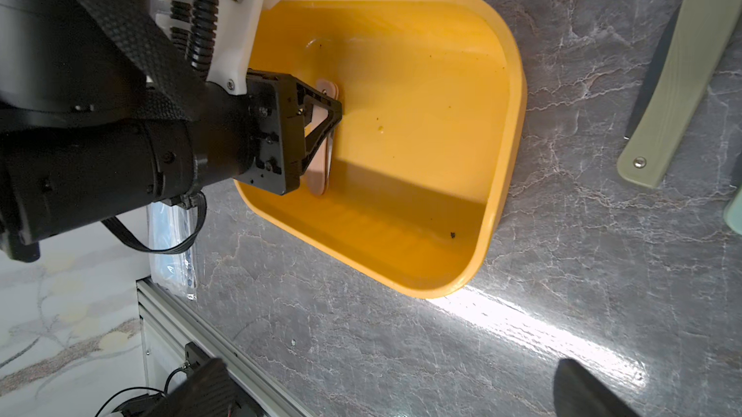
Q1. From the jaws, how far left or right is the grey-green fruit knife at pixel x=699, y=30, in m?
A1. My estimate is 0.147 meters to the right.

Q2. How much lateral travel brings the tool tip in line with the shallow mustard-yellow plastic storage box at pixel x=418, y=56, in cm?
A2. Approximately 2.1 centimeters to the right.

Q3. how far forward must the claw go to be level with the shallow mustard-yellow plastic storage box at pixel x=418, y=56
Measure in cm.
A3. Approx. 20.1 centimeters.

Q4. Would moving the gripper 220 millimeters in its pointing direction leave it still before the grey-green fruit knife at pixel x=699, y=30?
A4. No

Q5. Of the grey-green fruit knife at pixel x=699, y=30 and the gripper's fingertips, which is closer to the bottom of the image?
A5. The gripper's fingertips are closer to the bottom edge than the grey-green fruit knife at pixel x=699, y=30.

